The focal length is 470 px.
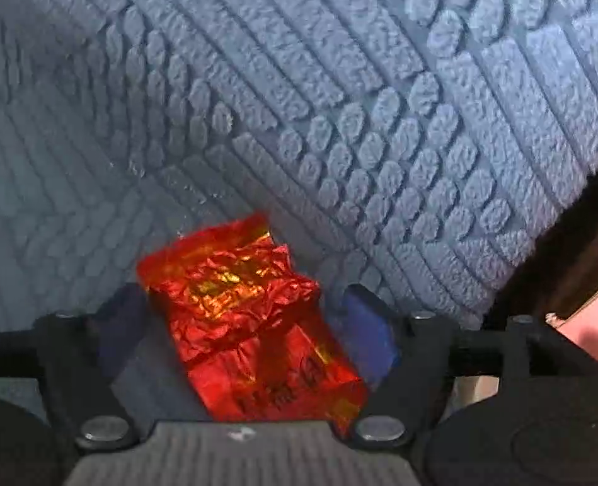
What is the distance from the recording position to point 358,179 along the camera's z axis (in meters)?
0.141

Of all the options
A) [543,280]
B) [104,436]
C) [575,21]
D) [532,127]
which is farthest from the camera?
[543,280]

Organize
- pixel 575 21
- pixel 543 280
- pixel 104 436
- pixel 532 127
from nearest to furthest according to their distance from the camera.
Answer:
pixel 104 436
pixel 575 21
pixel 532 127
pixel 543 280

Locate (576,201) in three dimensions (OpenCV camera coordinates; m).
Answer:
(0.079, -0.009, 0.115)

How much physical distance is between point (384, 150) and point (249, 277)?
0.173 feet

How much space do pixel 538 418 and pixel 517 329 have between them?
1.30 inches

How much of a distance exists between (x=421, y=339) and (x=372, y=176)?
6.3cm

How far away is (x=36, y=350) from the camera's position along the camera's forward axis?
0.077 m

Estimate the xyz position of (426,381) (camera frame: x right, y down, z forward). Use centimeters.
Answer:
(2.1, 2.3, 7.4)

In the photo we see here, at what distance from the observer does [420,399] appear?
0.225ft

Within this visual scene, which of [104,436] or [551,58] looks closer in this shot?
[104,436]

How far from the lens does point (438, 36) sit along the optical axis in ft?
0.341

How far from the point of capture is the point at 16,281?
0.161m

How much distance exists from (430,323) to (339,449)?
4.7 cm

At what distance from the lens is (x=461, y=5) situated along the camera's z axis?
0.315ft

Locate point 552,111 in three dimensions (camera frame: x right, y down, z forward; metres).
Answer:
(0.065, -0.031, 0.103)

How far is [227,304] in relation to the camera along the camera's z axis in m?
0.128

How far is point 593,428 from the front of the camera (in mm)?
57

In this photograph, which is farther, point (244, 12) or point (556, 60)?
point (244, 12)

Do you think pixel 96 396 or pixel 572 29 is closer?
pixel 96 396

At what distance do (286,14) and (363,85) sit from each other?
0.092ft

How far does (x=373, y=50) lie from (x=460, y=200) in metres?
0.050

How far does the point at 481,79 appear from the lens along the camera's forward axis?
0.106 metres
